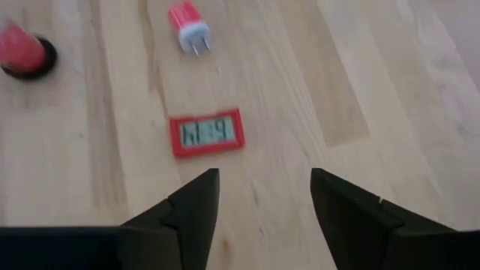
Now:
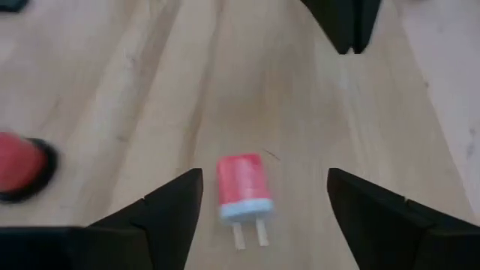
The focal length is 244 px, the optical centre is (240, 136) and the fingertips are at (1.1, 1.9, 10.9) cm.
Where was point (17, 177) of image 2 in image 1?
[29, 61]
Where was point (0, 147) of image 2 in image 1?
[13, 35]
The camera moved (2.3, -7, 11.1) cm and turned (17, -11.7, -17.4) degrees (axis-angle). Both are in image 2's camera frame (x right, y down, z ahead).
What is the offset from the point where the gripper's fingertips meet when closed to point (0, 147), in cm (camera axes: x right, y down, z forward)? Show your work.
Match in image 1: (13, 35)
Lens distortion: small
With the camera's turn undone = (13, 35) rotated by (-17, 11.7, 17.4) degrees = (128, 77)
Disparity in x = 128 − 0 = 128 px
Pixels from centre = 128 − 240 = -112 px
Depth = (focal length × move right − pixels from centre × move ahead) / disparity = (244 × 2.3 − (-112) × 11.1) / 128 = (561.2 − (-1243.2)) / 128 = 1804.4 / 128 = 14.1 cm
Right of the camera = (x − centre x) × depth / focal length = (0 − 240) × 14.1 / 244 = -13.9 cm
Down from the camera = (y − centre y) × depth / focal length = (147 − 136) × 14.1 / 244 = 0.6 cm
Offset = (right, down, depth) − fingertips = (-13.9, 0.6, 14.1) − (1.1, 1.9, 10.9) = (-15.0, -1.3, 3.2) cm
Would closing now pinch that exact spot? no
